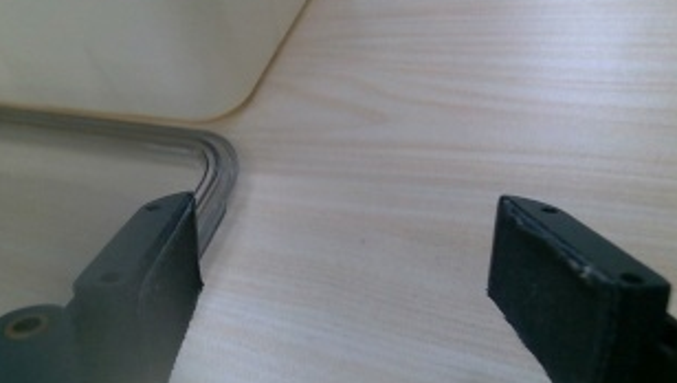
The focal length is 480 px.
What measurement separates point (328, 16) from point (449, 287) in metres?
0.175

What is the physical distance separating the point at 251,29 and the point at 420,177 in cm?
10.4

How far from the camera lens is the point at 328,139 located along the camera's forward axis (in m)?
0.205

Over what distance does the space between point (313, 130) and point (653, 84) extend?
13.7 centimetres

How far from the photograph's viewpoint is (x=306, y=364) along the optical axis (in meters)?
0.144

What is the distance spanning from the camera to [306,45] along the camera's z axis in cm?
25.2

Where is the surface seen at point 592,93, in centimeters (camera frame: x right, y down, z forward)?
(10.2, -3.9, 20.0)

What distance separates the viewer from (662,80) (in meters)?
0.199

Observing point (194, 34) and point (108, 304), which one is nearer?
point (108, 304)

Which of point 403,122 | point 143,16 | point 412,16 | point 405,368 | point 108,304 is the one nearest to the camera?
point 108,304

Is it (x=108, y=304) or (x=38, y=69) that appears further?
(x=38, y=69)

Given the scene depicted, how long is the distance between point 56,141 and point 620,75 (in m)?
0.259

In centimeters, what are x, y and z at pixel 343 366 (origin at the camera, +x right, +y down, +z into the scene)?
(0.1, 5.2, 14.2)

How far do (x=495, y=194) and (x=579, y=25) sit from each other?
0.110 metres

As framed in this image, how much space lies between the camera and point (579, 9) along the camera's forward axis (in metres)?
0.236

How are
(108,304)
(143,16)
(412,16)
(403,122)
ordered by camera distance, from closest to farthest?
1. (108,304)
2. (143,16)
3. (403,122)
4. (412,16)

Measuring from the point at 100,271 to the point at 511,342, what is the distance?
0.382 ft

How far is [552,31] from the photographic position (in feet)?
0.751

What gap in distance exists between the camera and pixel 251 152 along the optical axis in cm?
20.7

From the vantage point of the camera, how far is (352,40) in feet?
0.818

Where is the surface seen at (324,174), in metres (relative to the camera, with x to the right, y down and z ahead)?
(-0.006, -0.007, 0.192)

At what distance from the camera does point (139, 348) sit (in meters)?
0.066

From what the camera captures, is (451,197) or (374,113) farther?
(374,113)
